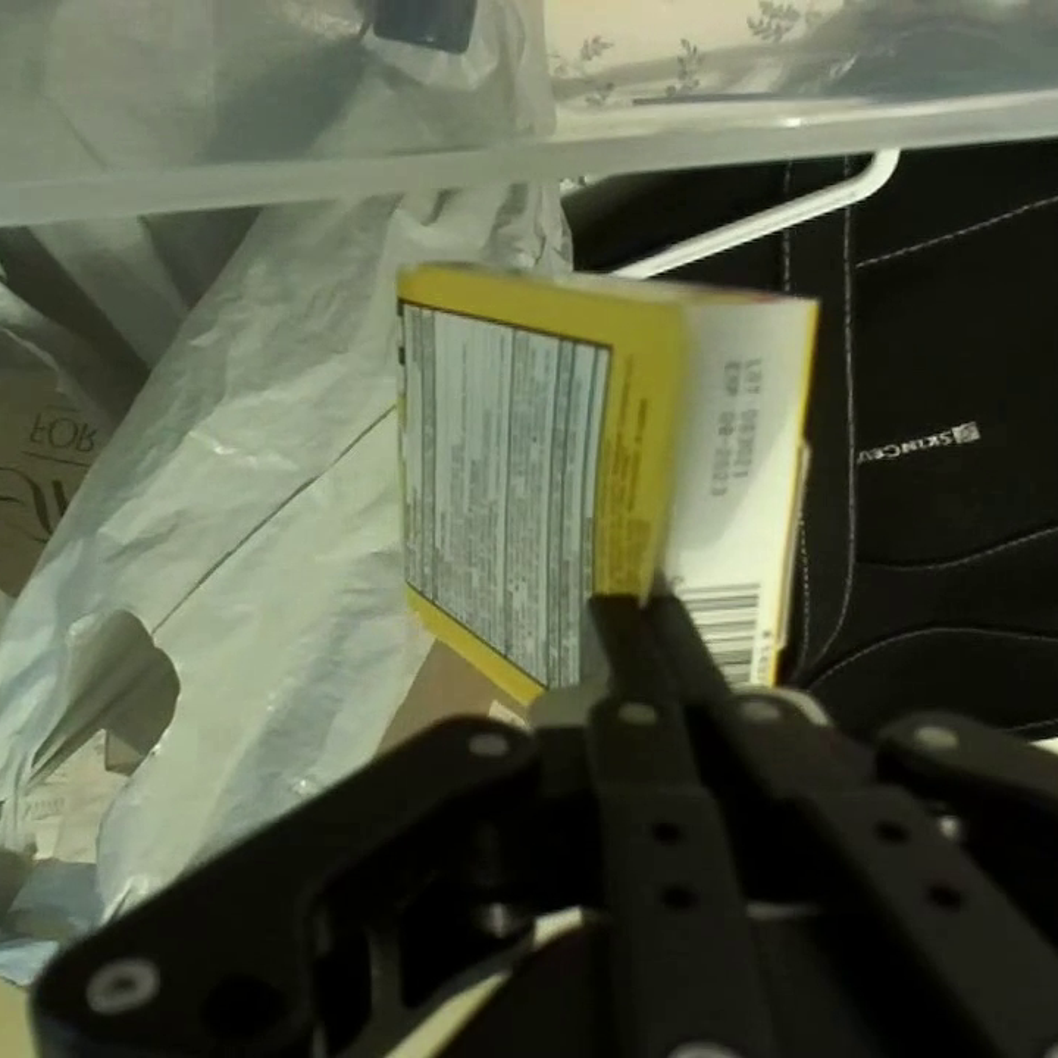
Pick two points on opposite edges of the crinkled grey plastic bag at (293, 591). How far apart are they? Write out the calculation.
Real size: about 12.0 cm
Endpoints: (90, 476), (419, 662)
Apparent size = sqrt((419 - 90)^2 + (662 - 476)^2) = 378 px
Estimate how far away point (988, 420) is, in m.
0.488
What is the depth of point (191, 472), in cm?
30.6
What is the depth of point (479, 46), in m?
0.374
